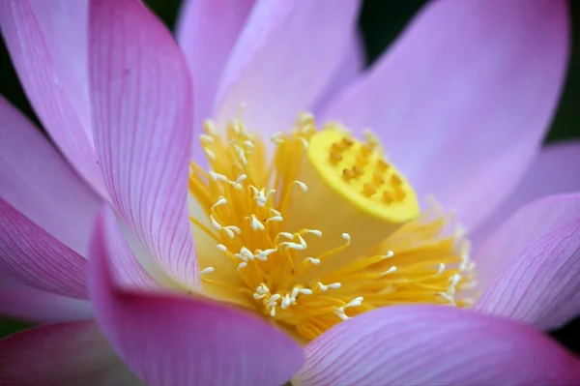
Prompt: How far from the camera would you say the flower core at [317, 228] is?
Response: approx. 28.5 centimetres

Prompt: What's your best estimate of how long the flower core at [317, 228] is?
Response: approx. 7.5 centimetres

